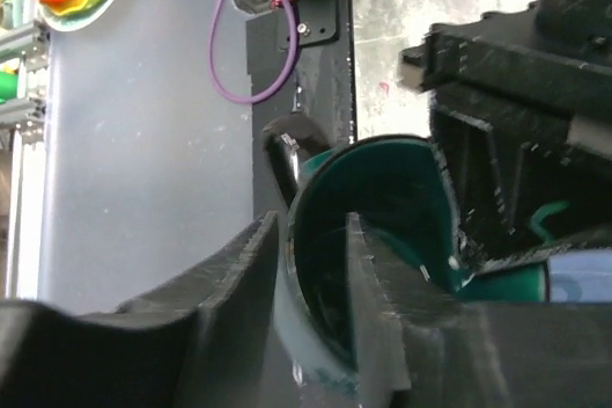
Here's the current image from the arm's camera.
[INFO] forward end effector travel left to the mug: 3 centimeters
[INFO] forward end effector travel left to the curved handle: 4 centimeters
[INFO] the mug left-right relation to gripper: Right
